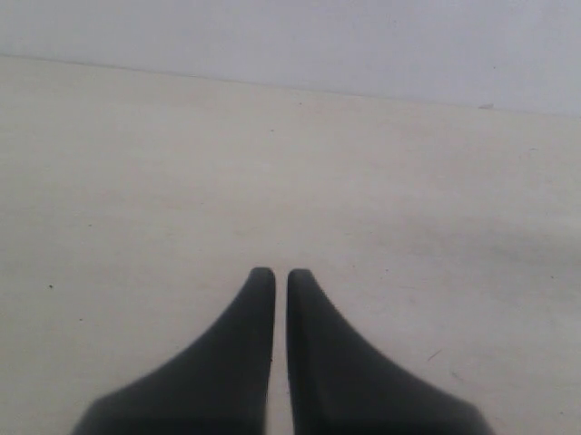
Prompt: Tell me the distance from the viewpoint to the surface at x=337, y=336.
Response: 3.2 inches

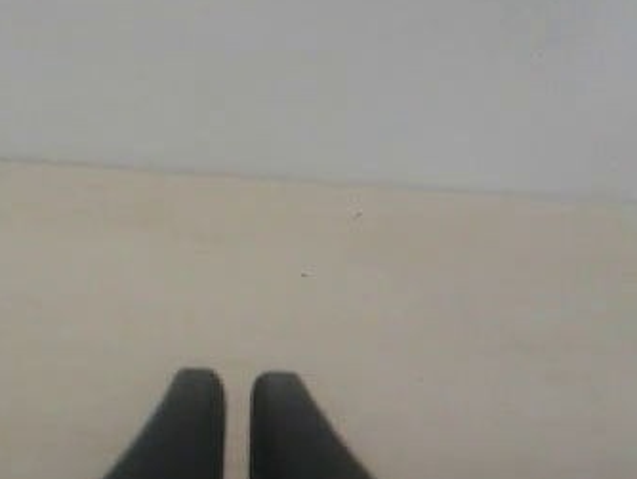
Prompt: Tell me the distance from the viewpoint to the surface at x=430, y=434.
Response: 17.7 inches

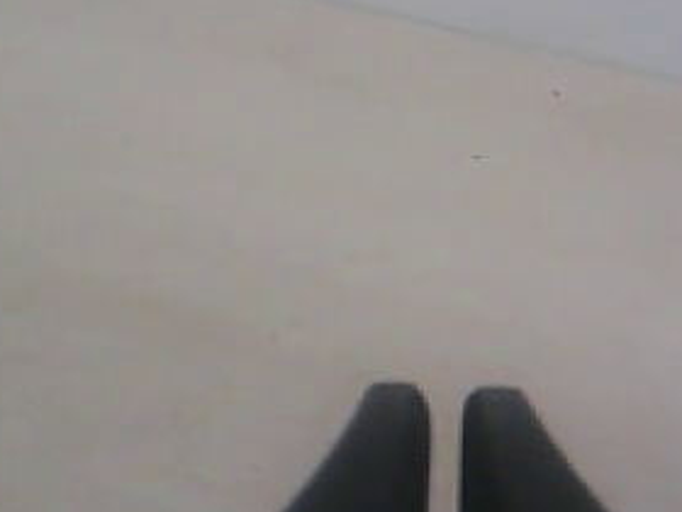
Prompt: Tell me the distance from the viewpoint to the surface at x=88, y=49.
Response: 22.8 inches

